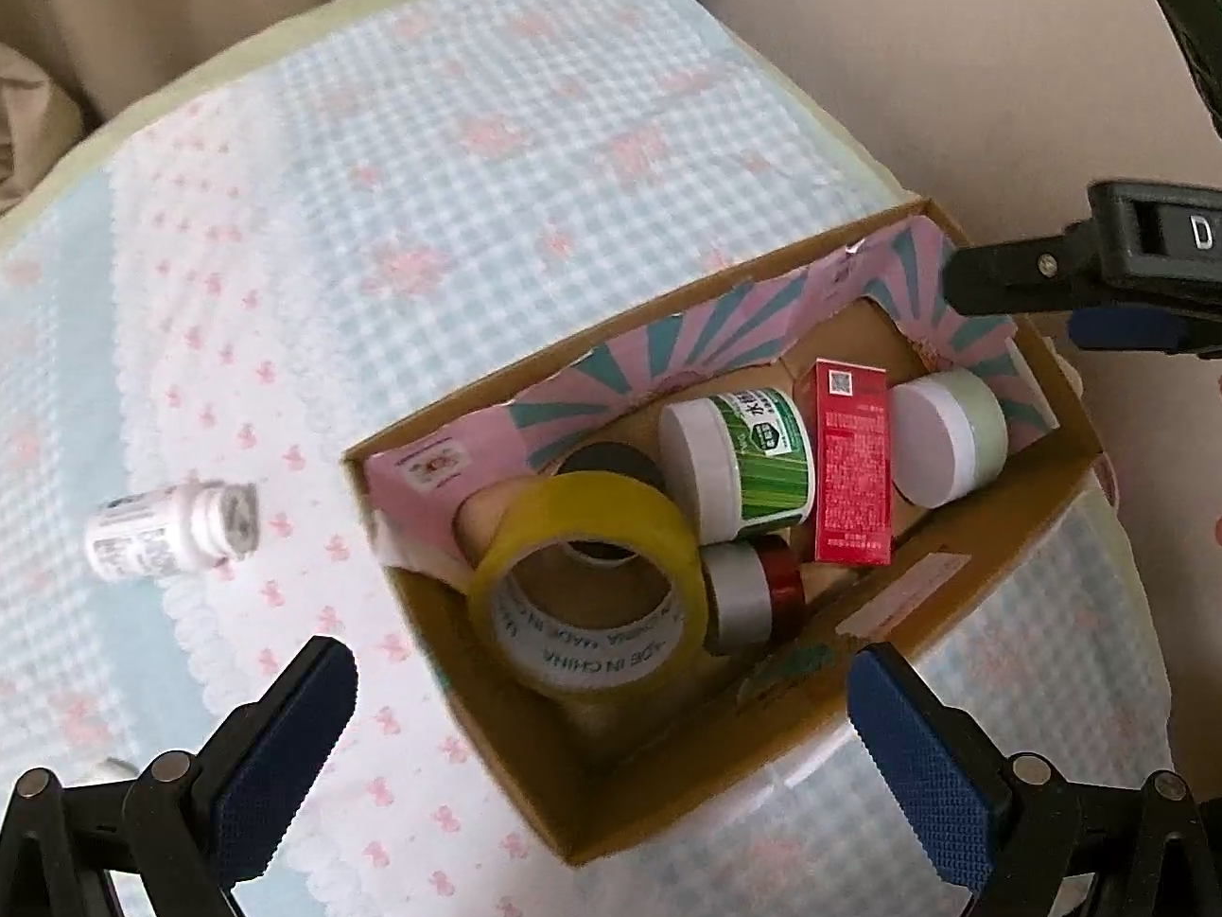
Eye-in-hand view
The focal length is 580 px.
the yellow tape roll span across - 9.1cm
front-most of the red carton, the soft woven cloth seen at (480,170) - the red carton
